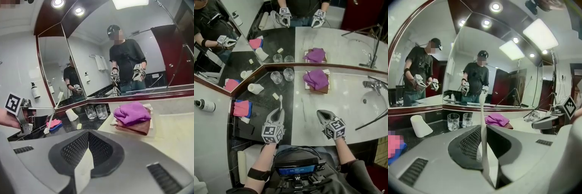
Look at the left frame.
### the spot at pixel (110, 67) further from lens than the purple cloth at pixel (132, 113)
Yes.

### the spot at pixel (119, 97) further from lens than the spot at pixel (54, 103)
No.

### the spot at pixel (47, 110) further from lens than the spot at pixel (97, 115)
No.

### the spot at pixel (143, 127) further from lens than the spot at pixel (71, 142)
Yes.

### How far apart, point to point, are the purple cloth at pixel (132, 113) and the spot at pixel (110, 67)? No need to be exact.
~67 in.

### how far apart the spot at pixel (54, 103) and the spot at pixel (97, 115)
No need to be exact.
~19 in.

